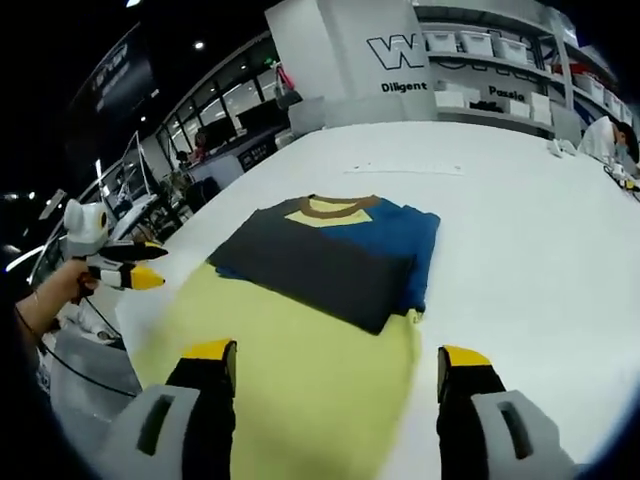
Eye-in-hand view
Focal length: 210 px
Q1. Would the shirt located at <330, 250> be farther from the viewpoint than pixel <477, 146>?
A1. No.

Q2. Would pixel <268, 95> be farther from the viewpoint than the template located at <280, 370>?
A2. Yes.

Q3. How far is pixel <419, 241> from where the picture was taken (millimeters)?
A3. 235 millimeters.

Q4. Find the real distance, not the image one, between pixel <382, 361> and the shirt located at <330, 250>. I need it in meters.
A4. 0.152 meters.

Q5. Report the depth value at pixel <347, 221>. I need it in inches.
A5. 12.0 inches.

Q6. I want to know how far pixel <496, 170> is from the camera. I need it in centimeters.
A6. 33.0 centimeters.

